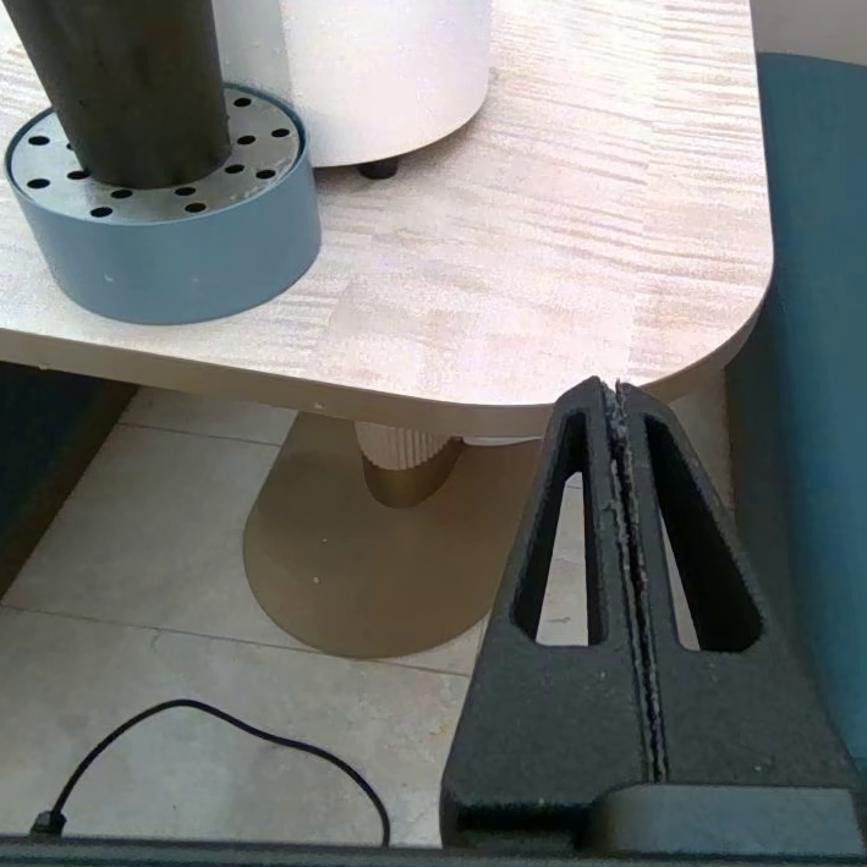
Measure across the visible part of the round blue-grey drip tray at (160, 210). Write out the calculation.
Real span ≈ 11.0 cm
Edges: (32, 228), (313, 190)
Span in the image = √((313 − 32)² + (228 − 190)²) = 284 px
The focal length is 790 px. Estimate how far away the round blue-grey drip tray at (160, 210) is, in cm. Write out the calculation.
Distance = focal length × real span ÷ span in the image = 790 × 11.0 ÷ 284 = 30.6 cm
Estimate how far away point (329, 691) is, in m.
0.987
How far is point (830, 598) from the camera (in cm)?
64.8
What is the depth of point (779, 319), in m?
0.882
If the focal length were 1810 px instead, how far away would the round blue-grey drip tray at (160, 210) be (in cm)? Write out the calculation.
Distance = focal length × real span ÷ span in the image = 1810 × 11.0 ÷ 284 = 70.1 cm
